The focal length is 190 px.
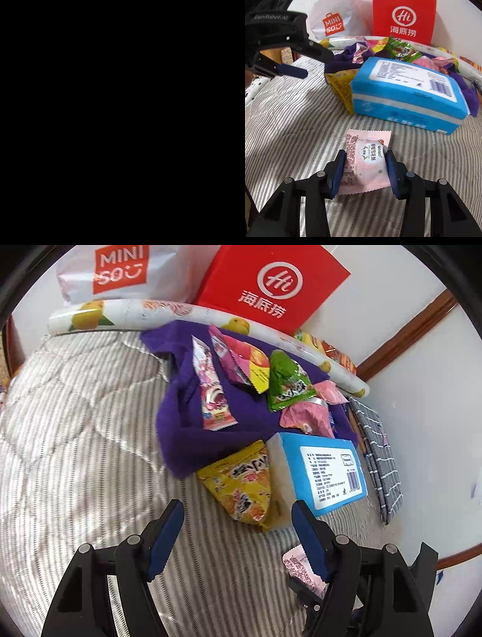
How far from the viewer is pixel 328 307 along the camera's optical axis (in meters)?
0.36

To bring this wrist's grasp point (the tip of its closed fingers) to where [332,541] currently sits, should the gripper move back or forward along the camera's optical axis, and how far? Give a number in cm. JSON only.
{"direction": "back", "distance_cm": 6.0}

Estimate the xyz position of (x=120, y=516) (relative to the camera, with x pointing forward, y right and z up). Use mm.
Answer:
(129, -100, -53)

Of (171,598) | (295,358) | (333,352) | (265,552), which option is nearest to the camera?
(171,598)

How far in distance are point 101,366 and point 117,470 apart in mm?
147

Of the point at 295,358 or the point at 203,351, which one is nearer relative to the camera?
the point at 203,351

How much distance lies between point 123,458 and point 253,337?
0.920ft

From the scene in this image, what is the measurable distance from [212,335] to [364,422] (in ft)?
1.29

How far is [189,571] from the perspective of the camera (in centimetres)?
13.4

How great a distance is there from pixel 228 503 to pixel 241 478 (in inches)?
0.99

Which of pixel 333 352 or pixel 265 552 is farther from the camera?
pixel 333 352

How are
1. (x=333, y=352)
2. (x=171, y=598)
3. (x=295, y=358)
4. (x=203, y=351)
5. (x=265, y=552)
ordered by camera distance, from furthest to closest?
1. (x=333, y=352)
2. (x=295, y=358)
3. (x=203, y=351)
4. (x=265, y=552)
5. (x=171, y=598)

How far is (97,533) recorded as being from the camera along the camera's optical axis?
0.11 metres

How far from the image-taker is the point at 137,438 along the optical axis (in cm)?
16.4

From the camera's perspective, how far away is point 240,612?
0.13 m

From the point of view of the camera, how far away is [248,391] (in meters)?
0.26

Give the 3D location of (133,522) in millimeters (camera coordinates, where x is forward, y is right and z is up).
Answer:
(133, -88, -58)

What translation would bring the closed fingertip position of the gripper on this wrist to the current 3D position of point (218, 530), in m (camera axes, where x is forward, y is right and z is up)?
(0.034, -0.018, -0.037)

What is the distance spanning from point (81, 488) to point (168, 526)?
0.352ft

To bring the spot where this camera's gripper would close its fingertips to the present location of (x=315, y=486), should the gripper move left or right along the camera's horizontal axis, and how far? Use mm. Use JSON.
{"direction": "right", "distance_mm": 75}

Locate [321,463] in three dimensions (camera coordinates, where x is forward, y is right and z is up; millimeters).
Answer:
(180, 88, -10)

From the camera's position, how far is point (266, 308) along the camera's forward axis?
274 mm

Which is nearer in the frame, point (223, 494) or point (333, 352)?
point (223, 494)

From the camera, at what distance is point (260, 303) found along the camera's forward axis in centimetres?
26.3

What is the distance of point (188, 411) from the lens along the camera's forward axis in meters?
0.20

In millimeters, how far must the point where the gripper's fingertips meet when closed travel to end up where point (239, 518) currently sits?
26

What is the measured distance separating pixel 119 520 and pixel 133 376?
0.17m
